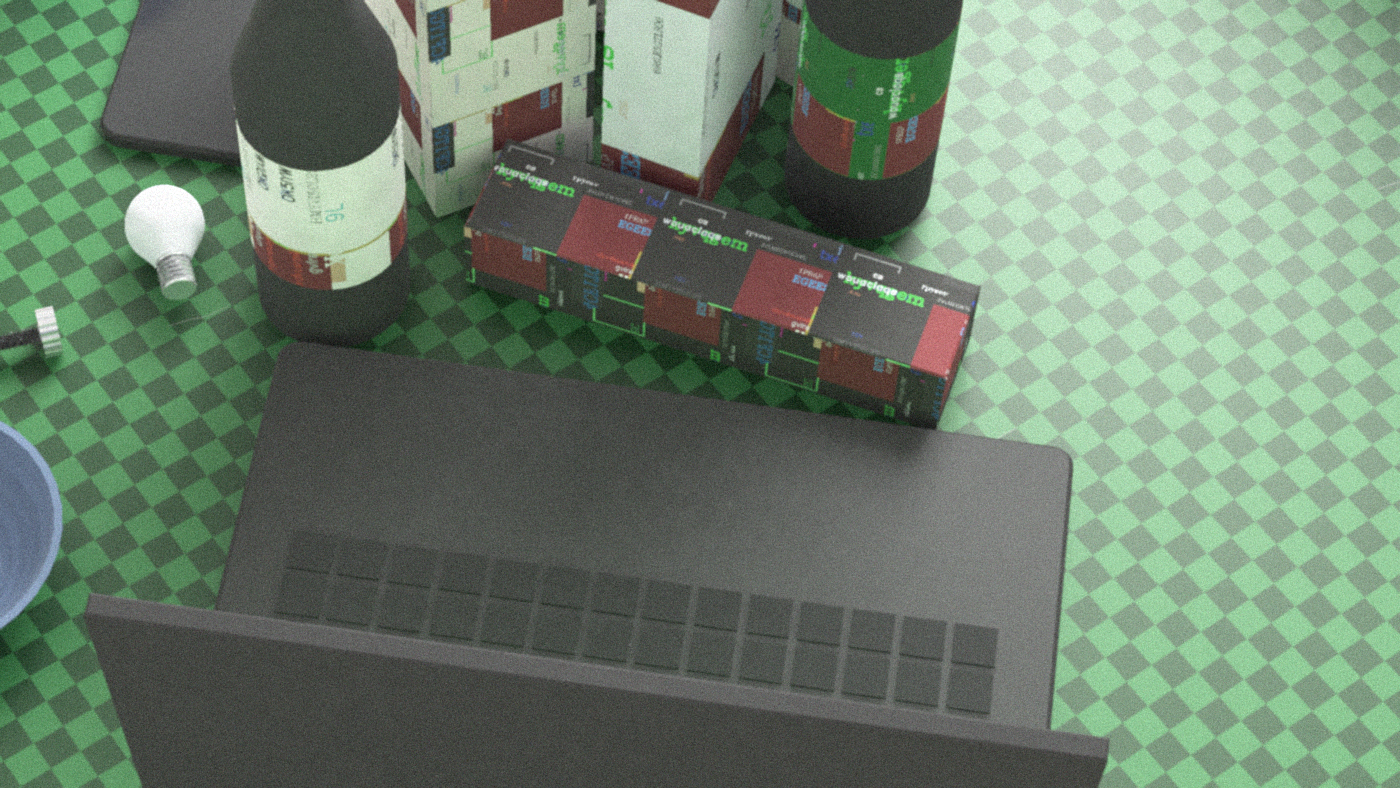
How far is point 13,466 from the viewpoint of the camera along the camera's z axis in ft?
3.922

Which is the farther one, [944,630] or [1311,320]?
[1311,320]

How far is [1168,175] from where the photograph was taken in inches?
51.95

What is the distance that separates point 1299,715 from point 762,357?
244mm

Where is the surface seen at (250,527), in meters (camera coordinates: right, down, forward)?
(-0.167, 0.050, 1.198)

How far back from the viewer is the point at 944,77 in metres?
1.230

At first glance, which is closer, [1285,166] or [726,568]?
[726,568]

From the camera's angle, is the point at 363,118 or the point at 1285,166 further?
the point at 1285,166

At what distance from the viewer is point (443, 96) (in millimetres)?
1229

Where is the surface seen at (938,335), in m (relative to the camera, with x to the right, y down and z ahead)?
(0.091, -0.022, 1.225)

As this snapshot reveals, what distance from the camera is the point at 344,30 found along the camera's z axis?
1122mm

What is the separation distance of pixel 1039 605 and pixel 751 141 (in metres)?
0.244

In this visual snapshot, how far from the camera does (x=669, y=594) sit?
1.189 m

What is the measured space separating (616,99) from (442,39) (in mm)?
77

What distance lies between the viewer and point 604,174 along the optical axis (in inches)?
49.58

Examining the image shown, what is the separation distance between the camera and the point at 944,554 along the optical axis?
1.204 meters

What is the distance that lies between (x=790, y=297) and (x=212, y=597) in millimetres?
245
